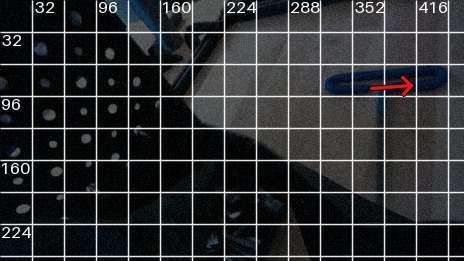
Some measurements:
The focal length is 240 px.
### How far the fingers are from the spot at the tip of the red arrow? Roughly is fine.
8 inches.

